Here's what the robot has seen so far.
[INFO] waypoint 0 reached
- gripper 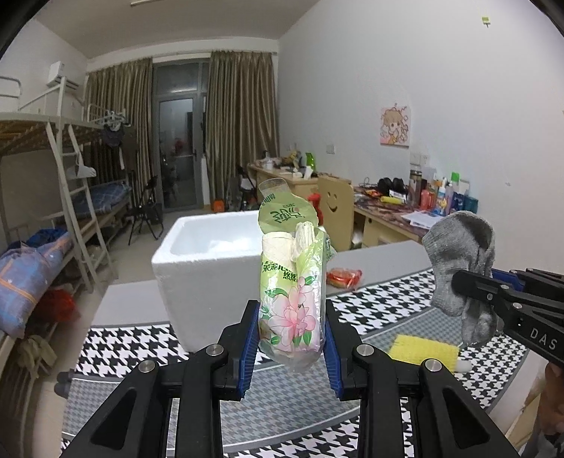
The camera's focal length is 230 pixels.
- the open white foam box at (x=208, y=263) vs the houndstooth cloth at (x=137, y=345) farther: The houndstooth cloth.
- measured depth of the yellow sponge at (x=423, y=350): 26 cm.
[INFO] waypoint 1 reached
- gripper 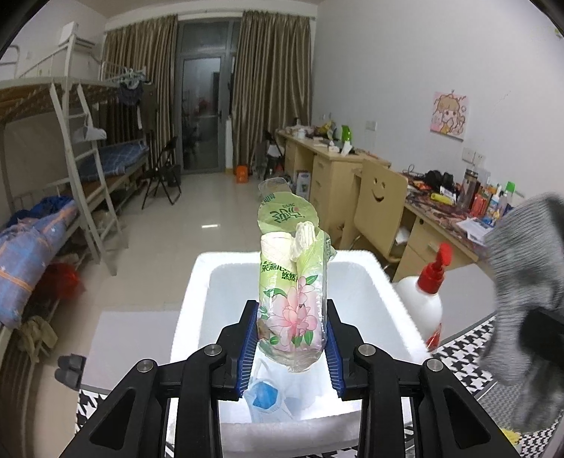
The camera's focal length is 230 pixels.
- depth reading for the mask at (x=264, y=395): 15 cm.
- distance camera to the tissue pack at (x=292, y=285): 11 cm.
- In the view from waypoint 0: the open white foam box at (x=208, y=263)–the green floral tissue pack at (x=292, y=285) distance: 16 cm.
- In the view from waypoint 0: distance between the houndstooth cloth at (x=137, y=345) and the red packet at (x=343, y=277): 41 cm.
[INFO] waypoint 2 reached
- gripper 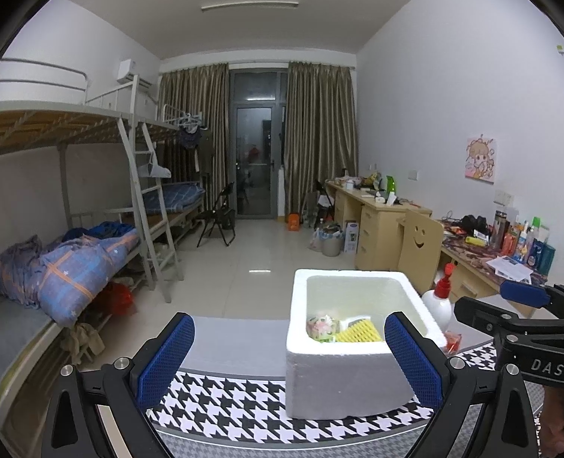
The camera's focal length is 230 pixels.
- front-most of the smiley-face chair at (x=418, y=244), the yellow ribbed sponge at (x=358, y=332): The yellow ribbed sponge.
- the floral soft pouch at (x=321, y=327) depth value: 33 cm.
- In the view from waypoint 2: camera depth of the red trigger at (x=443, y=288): 27 cm.
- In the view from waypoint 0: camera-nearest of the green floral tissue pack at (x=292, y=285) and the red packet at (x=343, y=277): The green floral tissue pack.
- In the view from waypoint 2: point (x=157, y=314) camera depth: 146 cm.
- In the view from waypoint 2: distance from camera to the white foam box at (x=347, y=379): 20 cm.
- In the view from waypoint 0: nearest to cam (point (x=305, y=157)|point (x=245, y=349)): Point (x=245, y=349).
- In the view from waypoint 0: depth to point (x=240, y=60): 300 cm.
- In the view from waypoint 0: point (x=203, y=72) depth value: 301 cm.
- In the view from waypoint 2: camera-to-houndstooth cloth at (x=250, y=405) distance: 26 cm.
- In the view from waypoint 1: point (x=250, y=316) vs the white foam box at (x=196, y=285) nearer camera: Point (x=250, y=316).
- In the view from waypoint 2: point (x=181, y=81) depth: 302 cm.
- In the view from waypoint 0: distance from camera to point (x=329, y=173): 235 cm.
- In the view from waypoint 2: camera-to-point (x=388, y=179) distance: 238 cm.
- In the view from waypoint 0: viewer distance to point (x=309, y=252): 11 cm.
